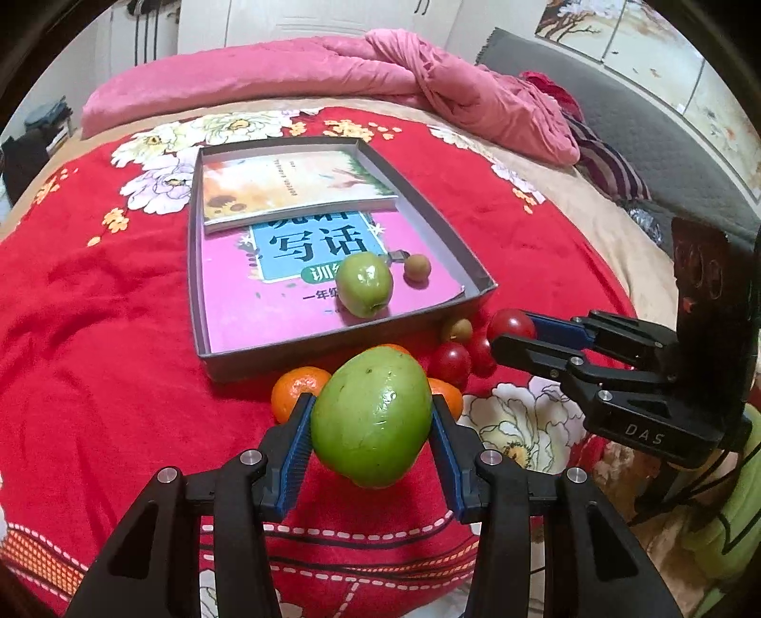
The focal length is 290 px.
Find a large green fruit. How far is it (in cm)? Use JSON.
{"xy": [371, 415], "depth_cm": 9.0}
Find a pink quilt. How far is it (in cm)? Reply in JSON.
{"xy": [469, 91], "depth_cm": 50.7}
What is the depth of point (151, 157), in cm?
27.0
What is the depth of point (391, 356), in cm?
11.0
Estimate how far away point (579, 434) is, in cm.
20.9
